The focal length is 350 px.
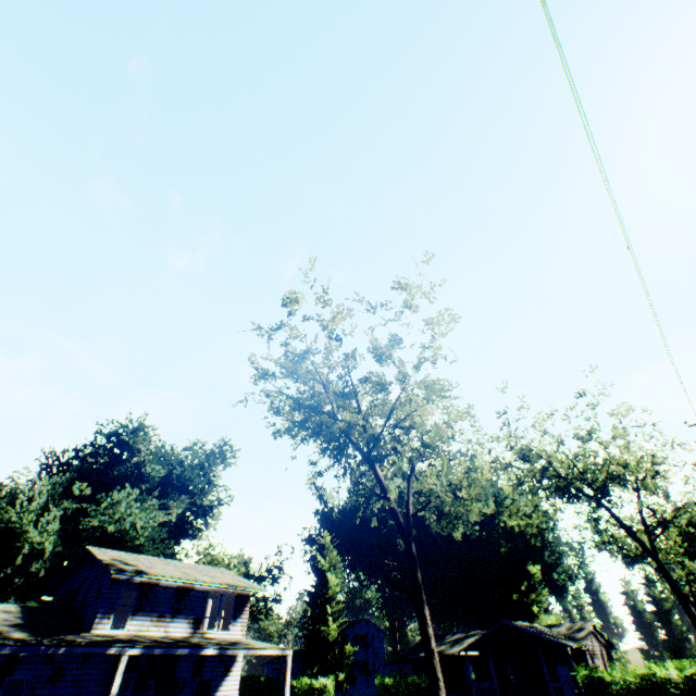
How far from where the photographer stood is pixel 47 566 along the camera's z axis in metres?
32.1

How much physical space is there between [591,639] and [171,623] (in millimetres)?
41735

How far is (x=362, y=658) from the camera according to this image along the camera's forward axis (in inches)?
2315

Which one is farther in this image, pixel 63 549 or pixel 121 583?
pixel 63 549

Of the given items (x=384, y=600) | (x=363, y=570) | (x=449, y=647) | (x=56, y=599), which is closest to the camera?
(x=56, y=599)

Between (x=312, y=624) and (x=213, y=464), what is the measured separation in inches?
957

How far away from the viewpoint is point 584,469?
42312 millimetres

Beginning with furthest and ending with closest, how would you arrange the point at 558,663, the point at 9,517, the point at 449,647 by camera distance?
the point at 449,647
the point at 558,663
the point at 9,517

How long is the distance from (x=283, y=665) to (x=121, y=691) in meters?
51.8

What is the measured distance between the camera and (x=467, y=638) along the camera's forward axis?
42625 mm

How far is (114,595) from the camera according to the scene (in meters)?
20.6

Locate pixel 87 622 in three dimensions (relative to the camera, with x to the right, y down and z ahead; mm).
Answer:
(-14980, 15794, 20016)

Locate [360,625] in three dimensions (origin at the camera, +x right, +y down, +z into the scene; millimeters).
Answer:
(2214, 49179, 61594)

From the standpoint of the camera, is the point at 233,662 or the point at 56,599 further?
the point at 56,599

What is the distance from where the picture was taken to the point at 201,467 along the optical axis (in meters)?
45.4

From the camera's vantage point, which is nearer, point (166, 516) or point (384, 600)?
point (166, 516)

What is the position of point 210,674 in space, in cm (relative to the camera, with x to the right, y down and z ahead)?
(-881, 2092, 2228)

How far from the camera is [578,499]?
124ft

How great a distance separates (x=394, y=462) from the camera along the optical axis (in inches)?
982

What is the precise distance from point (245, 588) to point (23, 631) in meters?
12.1

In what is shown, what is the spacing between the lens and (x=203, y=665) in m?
22.2

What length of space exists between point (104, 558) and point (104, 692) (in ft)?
21.8

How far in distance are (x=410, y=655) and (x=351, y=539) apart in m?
24.8
